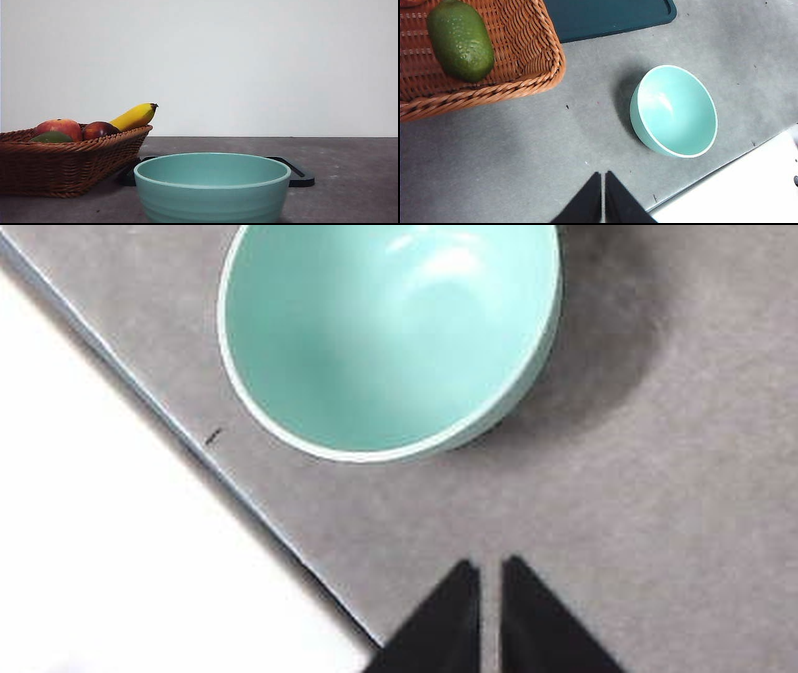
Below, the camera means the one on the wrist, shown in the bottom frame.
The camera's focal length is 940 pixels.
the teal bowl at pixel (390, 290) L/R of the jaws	left
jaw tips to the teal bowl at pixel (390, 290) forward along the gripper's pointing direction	9.5 inches
